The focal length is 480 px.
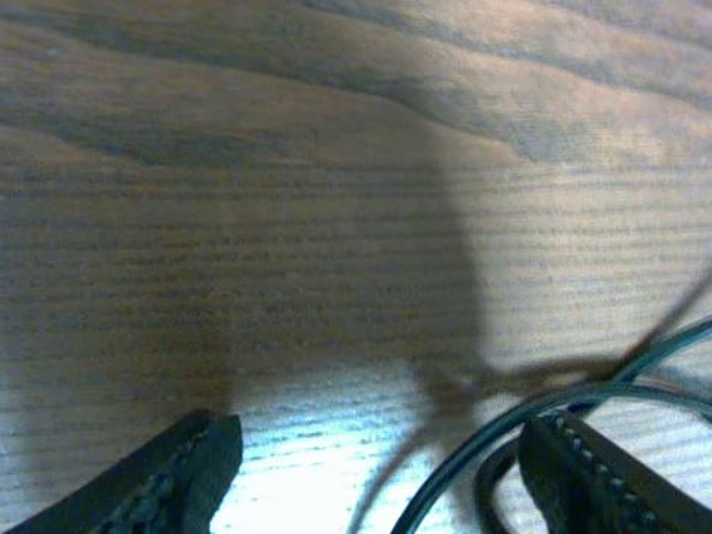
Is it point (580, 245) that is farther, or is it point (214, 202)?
point (580, 245)

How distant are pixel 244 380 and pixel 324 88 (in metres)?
0.063

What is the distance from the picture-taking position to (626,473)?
0.066 meters

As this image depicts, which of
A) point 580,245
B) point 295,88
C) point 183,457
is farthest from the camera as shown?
point 580,245

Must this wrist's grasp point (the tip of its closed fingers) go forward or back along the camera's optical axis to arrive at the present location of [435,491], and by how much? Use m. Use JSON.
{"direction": "forward", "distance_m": 0.021}

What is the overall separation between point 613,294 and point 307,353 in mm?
83

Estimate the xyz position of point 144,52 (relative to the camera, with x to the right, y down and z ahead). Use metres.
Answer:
(-0.039, -0.040, 0.091)

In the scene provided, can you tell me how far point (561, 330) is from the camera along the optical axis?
0.122 metres

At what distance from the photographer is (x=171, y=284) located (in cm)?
9.7

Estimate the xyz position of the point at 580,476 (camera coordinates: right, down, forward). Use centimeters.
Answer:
(3.5, 3.3, 7.3)

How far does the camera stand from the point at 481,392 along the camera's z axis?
0.386ft

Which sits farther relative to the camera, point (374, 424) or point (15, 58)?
point (374, 424)

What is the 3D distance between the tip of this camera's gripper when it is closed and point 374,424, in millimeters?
16

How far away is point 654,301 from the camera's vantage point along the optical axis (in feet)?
0.424

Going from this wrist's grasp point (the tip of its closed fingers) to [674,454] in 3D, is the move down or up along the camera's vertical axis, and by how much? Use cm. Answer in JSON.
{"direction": "down", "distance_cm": 2.2}

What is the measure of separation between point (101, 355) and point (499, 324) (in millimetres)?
87

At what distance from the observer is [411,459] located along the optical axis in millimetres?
114

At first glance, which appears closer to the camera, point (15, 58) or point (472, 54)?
point (15, 58)

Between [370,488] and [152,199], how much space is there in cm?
7.9

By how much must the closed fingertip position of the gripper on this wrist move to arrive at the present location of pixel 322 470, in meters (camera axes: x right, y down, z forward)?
(-0.011, 0.012, 0.014)

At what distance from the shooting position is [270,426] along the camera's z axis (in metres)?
0.105

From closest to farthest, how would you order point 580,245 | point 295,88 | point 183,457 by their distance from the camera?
point 183,457
point 295,88
point 580,245

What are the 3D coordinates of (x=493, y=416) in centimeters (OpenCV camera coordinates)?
(3.5, 3.7, 11.9)

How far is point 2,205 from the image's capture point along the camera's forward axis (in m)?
0.088

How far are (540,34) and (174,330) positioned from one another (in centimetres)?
10.6

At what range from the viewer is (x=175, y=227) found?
9.6cm
